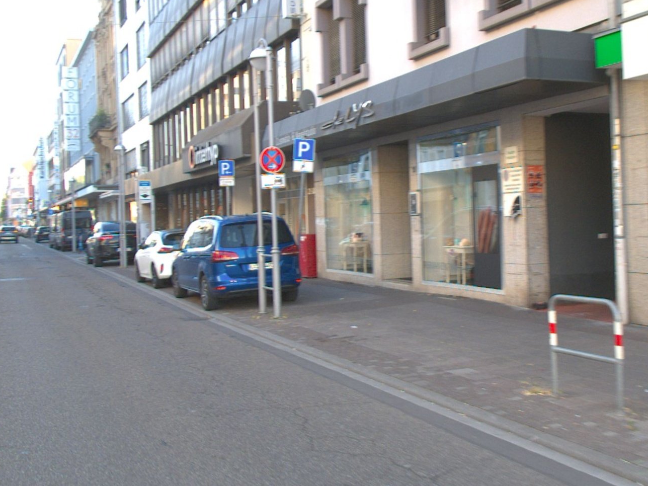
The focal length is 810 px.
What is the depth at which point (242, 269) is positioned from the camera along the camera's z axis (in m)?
15.3

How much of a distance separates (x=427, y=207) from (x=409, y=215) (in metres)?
1.89

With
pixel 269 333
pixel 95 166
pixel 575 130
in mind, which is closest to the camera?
pixel 269 333

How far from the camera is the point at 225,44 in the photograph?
29.5m

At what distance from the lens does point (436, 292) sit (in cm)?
1527

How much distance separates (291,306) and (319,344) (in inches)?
168

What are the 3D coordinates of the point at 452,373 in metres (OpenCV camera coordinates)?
(1.29, 1.24, 8.09)

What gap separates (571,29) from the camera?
10.6 m

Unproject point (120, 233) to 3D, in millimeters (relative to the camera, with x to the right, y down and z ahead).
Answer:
(-7900, -356, 32053)

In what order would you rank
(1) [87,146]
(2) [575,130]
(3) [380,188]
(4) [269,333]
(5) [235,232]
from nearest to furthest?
(4) [269,333], (2) [575,130], (5) [235,232], (3) [380,188], (1) [87,146]

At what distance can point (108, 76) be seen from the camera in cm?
5912

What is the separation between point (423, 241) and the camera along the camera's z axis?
634 inches

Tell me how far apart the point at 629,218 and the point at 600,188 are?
111 inches

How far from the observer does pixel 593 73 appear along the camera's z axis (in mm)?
10649

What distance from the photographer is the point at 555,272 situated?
13.1 m

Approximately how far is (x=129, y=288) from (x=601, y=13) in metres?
13.9

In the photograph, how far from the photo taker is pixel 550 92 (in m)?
12.0

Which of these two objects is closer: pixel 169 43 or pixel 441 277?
pixel 441 277

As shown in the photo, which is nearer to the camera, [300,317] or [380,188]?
[300,317]

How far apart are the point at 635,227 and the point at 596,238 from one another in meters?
2.76

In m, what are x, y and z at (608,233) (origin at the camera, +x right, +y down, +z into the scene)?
(4.75, -0.16, 13.38)

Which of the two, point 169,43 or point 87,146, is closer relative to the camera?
point 169,43

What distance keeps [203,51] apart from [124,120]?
74.2ft
